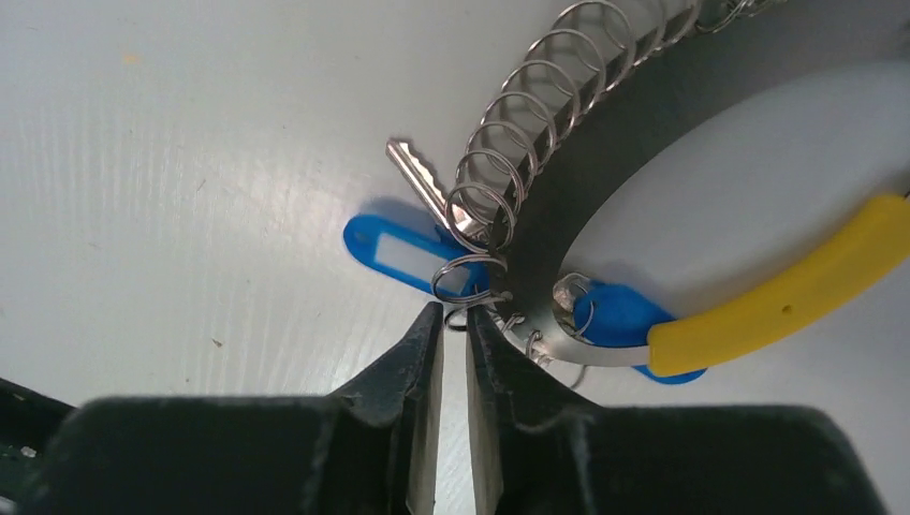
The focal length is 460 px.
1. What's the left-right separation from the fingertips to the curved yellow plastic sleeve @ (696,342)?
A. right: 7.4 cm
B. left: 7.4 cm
A
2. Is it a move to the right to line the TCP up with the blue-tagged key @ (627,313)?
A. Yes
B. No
A
